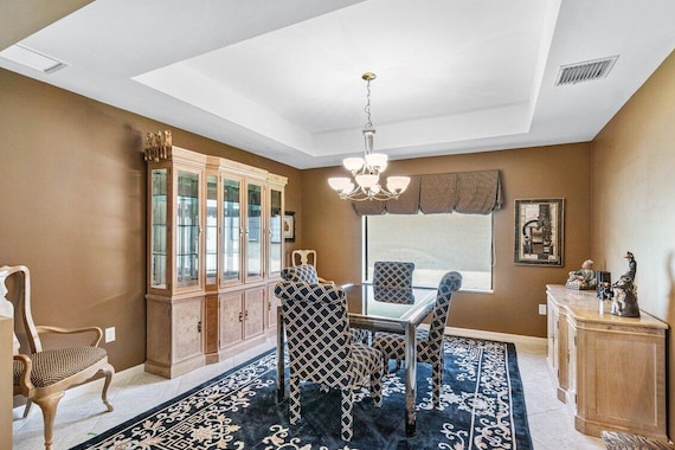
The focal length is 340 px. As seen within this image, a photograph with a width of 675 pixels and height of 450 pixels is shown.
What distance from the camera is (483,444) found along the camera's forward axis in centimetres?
211

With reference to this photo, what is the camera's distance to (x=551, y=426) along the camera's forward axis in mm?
2314

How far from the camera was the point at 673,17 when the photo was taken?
1.77 m

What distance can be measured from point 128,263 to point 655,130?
435 centimetres

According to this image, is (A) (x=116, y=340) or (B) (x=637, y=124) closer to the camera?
(B) (x=637, y=124)

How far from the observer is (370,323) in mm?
2404

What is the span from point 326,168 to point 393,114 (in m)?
1.71

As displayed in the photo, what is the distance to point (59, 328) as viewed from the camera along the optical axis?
2.61m

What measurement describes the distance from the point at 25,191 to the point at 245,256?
1.99 meters

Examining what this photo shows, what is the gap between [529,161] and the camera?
14.0ft

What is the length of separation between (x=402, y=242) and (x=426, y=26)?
10.4 ft

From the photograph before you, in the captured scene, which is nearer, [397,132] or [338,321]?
[338,321]

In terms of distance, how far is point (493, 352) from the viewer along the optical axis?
3.80 m

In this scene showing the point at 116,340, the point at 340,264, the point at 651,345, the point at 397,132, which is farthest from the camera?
the point at 340,264

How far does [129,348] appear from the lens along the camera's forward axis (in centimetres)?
323

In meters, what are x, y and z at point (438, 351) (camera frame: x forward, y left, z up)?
(2.62, -0.79, -0.98)

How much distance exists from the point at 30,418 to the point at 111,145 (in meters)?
2.22

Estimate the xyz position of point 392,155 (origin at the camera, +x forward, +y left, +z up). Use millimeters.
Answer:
(4814, -775, 966)

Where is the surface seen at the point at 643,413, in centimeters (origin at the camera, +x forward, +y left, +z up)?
(209, -193, -119)

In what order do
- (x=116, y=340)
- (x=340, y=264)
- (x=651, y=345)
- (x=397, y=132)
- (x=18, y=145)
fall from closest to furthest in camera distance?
(x=651, y=345), (x=18, y=145), (x=116, y=340), (x=397, y=132), (x=340, y=264)

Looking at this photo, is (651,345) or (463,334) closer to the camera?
(651,345)

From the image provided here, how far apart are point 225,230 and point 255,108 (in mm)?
1401

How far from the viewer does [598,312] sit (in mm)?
2410
